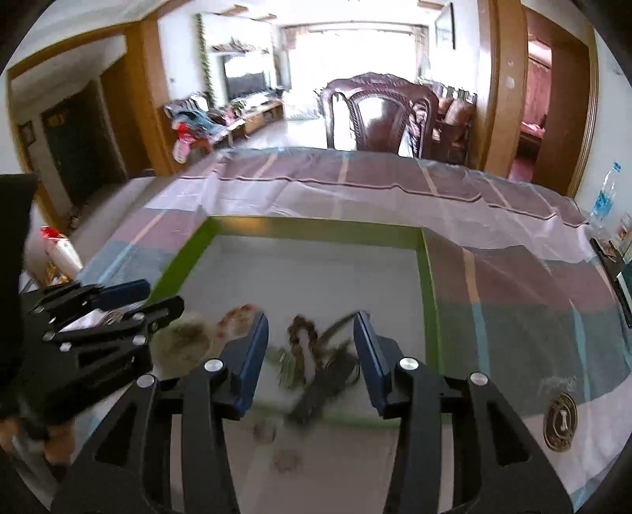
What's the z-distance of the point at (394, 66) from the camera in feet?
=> About 12.7 feet from the camera.
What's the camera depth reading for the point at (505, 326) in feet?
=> Roughly 0.7 feet.
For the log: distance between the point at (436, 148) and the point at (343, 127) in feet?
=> Straight line: 5.7 feet.
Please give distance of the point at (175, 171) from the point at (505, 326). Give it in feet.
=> It comes to 11.4 feet.
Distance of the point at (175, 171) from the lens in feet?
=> 9.0 feet.
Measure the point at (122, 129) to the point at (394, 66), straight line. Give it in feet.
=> That's roughly 17.7 feet.
